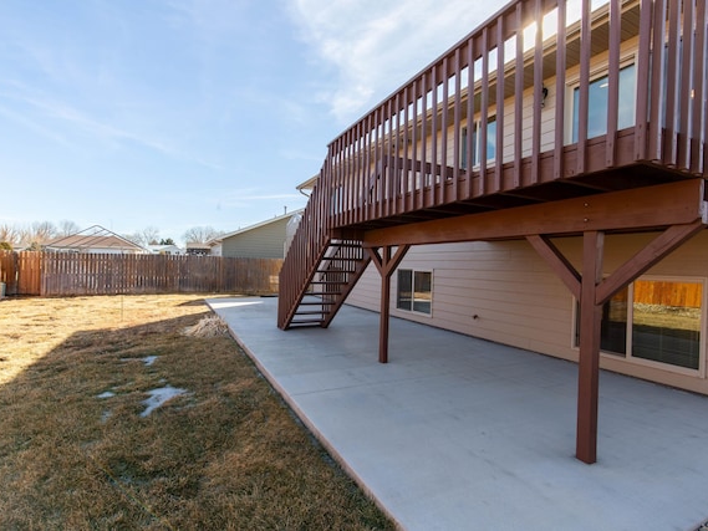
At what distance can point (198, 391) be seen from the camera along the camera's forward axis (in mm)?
4018

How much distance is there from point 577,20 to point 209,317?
8465mm

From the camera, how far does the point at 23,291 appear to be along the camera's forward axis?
42.6ft

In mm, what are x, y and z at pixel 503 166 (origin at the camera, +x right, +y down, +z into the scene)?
(1178, -788, 2925)

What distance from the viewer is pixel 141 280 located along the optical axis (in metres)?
14.9

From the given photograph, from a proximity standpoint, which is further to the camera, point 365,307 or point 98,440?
point 365,307

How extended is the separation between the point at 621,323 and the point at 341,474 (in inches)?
174

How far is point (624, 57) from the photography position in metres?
4.50

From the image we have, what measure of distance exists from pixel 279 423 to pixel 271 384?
1.11m

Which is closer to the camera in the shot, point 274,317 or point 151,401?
point 151,401

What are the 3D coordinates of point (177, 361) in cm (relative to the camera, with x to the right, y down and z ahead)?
(-254, 137, 517)

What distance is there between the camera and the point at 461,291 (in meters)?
7.40

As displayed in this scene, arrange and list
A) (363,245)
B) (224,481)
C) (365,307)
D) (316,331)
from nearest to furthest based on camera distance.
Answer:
(224,481) < (363,245) < (316,331) < (365,307)

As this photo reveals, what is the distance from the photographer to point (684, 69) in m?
2.21

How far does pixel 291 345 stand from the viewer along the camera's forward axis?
597 centimetres

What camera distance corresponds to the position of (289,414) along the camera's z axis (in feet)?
11.3

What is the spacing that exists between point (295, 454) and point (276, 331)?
4461mm

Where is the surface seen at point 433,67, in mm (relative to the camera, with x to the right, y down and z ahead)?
(777, -1940, 3606)

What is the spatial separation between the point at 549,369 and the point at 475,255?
267cm

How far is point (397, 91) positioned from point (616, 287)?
9.75 ft

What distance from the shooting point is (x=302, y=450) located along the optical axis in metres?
2.77

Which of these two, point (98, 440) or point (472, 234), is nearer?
point (98, 440)

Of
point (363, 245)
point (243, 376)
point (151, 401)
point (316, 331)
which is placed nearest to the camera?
point (151, 401)
